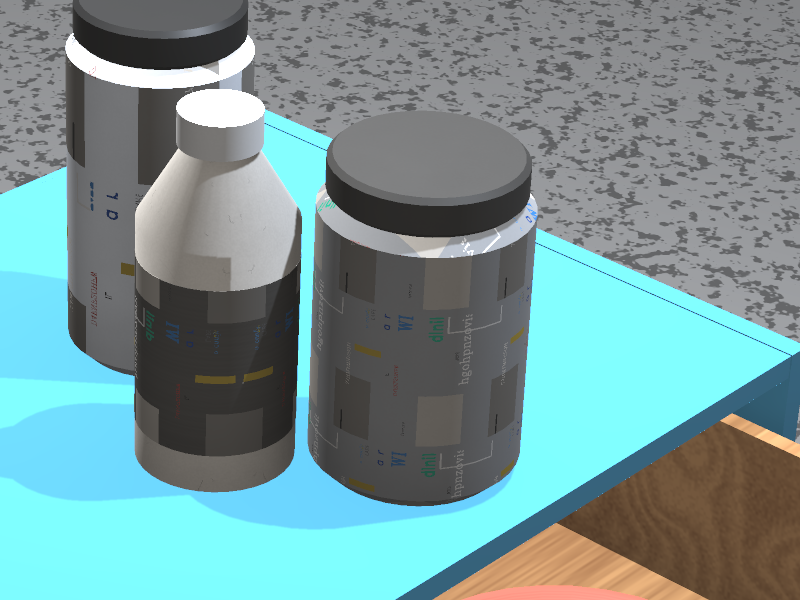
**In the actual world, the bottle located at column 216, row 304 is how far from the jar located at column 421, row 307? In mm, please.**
71 millimeters

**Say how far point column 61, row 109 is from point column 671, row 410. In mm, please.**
1626 millimeters

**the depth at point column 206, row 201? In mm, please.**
1035 millimeters

